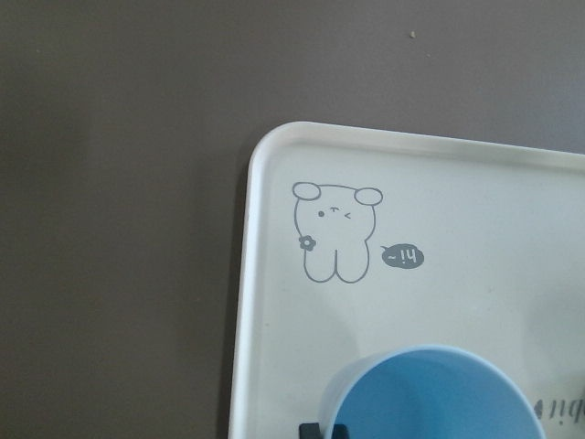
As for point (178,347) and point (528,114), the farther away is point (528,114).
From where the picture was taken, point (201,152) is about 0.263 metres away.
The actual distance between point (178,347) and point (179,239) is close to 0.062 metres.
